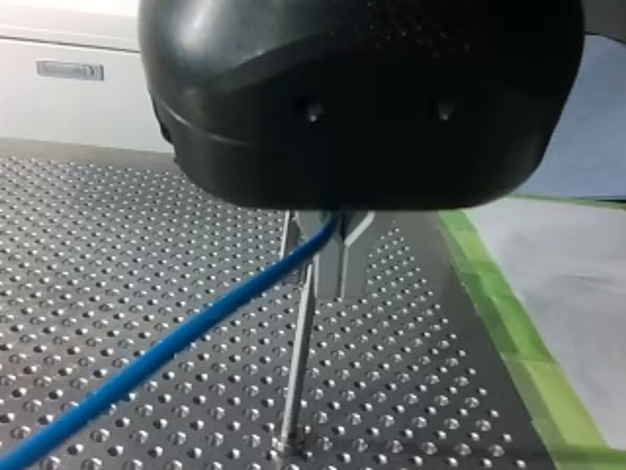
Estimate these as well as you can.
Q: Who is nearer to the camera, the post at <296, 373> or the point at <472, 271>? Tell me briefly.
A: The post at <296, 373> is closer.
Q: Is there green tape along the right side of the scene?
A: Yes, strips of green tape run along the right side.
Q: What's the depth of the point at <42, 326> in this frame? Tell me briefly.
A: 15.1 inches, roughly.
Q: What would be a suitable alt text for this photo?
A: A rounded black object hangs over a metal surface full of holes, with a blue cable crossing below it.
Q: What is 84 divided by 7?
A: 84 divided by 7 is 12.
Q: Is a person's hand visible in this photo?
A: No, no hand is visible.
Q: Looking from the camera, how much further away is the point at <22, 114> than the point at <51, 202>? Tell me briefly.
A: The point at <22, 114> sits 22.0 inches further back.
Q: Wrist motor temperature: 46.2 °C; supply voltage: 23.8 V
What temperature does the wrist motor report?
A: The wrist motor reports 46.2 °C.
